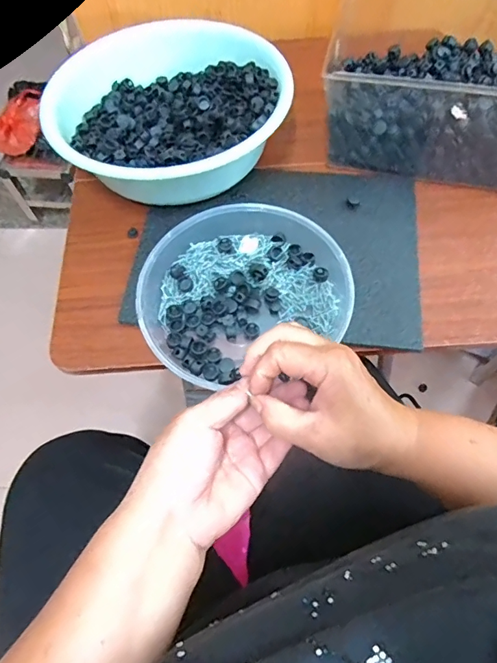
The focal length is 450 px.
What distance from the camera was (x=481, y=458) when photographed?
29.5 cm

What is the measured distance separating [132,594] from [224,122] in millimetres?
550

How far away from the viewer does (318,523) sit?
1.476 feet

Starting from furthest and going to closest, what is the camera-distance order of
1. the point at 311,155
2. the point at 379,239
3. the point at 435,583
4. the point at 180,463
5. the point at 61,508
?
the point at 311,155
the point at 379,239
the point at 61,508
the point at 180,463
the point at 435,583

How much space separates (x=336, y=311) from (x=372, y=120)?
0.261m

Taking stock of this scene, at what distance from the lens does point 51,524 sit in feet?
1.580

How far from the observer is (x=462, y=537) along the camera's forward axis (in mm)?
209

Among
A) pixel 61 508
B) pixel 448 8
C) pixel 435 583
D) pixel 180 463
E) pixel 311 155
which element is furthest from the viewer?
pixel 448 8

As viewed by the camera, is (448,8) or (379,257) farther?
(448,8)

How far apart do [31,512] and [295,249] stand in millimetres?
414

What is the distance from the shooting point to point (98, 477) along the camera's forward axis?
1.753 feet

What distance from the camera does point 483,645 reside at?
15.6 cm

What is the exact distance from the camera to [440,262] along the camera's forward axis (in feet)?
1.812

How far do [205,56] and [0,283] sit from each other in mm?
1058

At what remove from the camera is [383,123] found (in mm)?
576

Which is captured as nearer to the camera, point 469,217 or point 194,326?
point 194,326

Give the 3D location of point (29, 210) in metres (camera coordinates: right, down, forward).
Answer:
(-0.696, -0.385, 1.444)

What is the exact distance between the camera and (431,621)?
0.162 meters

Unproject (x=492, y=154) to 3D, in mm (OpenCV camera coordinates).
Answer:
(302, -219, 562)

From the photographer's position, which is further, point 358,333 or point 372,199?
point 372,199

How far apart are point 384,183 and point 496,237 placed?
156 millimetres

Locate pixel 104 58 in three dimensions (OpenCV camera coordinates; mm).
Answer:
(-214, -405, 674)

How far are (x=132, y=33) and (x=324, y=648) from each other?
772 millimetres
